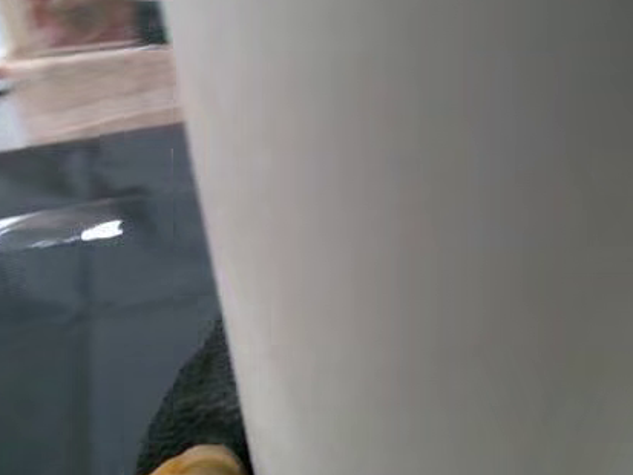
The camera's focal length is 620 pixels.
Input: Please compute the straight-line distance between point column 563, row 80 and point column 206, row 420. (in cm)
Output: approx. 4.8 centimeters
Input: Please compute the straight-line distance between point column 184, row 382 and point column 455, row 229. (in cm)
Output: approx. 3.9 centimeters
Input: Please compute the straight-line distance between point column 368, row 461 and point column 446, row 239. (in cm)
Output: approx. 2.5 centimeters
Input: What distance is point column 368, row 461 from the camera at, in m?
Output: approx. 0.058 meters
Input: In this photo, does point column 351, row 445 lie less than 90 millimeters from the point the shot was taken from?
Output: yes
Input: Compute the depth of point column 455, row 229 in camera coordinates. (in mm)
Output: approx. 45 millimeters
